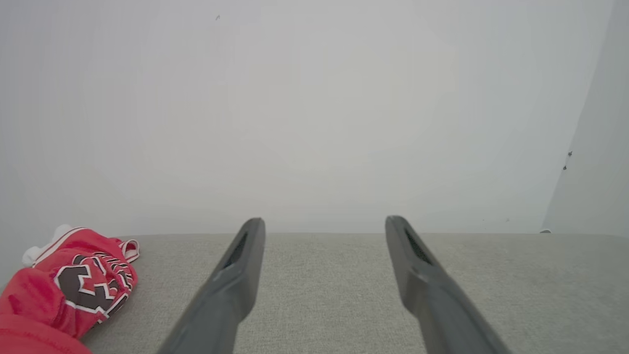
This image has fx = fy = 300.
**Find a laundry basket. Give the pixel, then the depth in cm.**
I don't see any laundry basket in this image.

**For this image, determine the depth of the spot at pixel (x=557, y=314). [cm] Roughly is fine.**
about 32 cm

